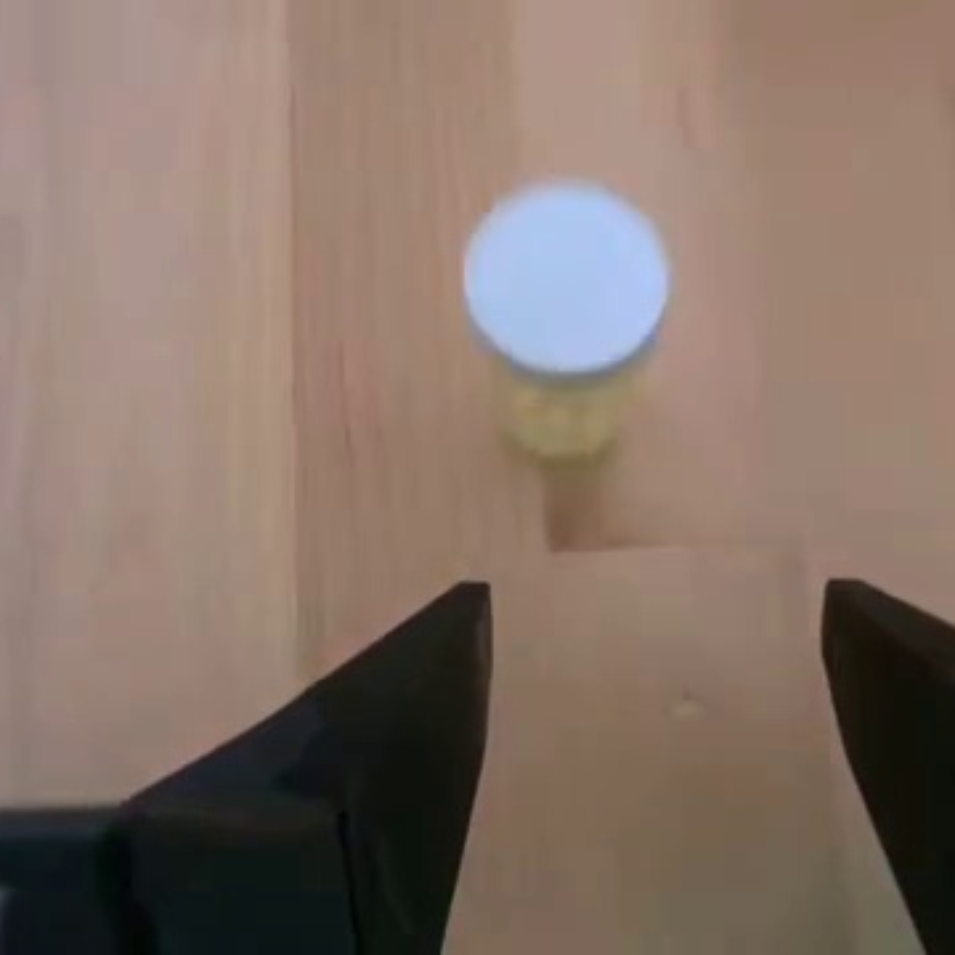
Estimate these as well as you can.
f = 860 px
1. how wide would u say the white cap at pixel 563,250 is
Measure in inches. Number only.
1.1
